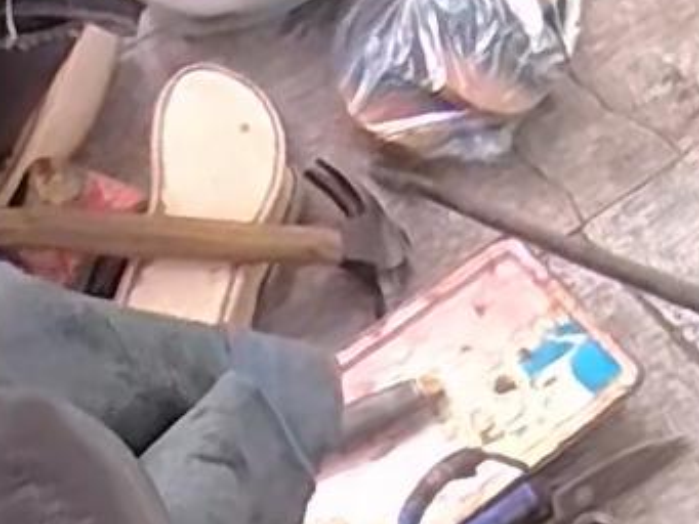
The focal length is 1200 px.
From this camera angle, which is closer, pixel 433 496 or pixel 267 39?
pixel 433 496

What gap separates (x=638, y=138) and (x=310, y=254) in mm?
242

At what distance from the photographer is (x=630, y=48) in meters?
0.831

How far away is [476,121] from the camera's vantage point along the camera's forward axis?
74.9 cm

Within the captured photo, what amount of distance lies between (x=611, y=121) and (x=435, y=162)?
130 mm

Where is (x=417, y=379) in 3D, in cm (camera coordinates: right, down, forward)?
(3.7, 6.5, 66.6)

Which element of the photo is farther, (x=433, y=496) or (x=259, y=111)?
(x=259, y=111)

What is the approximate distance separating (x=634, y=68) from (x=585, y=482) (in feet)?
1.002

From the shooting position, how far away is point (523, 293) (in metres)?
0.697

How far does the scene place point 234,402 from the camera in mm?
313

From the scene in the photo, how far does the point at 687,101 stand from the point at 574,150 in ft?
0.293

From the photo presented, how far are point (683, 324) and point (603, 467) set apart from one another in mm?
117

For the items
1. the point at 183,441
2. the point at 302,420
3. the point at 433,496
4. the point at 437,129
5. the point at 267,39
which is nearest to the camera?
the point at 183,441

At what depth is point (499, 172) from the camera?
0.783 meters

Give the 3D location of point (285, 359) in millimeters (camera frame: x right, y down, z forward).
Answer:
(-20, 31, 379)

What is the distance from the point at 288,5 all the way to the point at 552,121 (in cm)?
19.4

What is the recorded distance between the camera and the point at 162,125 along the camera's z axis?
0.743m

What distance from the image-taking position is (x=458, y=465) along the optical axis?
0.615m

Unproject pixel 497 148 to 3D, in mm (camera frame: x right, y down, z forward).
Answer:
(94, -73, 773)

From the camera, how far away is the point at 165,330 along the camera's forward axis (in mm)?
336

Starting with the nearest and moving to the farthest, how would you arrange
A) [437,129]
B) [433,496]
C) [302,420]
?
[302,420], [433,496], [437,129]

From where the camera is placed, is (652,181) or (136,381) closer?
(136,381)

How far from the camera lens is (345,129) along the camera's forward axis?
78.3 centimetres
